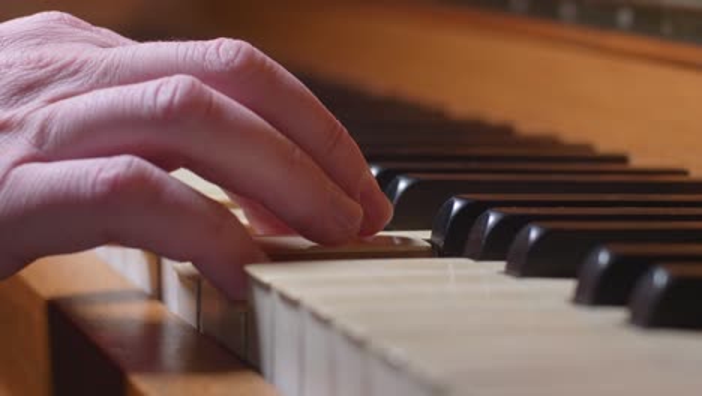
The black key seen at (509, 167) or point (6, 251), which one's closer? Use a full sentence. Weighing point (6, 251) against the black key seen at (509, 167) for camera distance, the nearer is point (6, 251).
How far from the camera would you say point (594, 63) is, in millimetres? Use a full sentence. Point (594, 63) appears at a camera distance of 760mm.
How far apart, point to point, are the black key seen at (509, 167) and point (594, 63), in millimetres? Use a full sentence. distance from the black key seen at (509, 167) to point (594, 63) is roughly 150mm
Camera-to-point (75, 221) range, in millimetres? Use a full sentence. Along the camera's viewing axis, point (75, 221) is 508mm out.
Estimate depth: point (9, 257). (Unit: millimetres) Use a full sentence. Relative to the camera, point (9, 257) sits at a depth of 525mm.
